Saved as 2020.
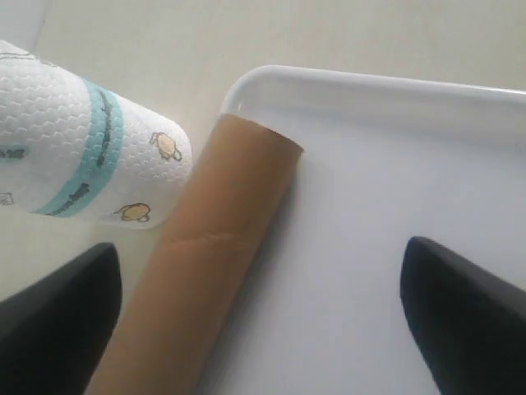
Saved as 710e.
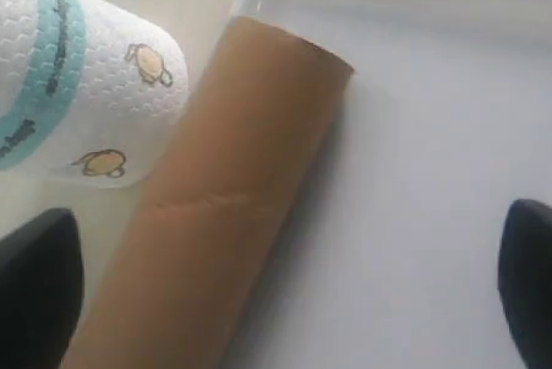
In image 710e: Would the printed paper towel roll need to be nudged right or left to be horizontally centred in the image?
right
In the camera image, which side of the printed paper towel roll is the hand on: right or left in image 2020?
right
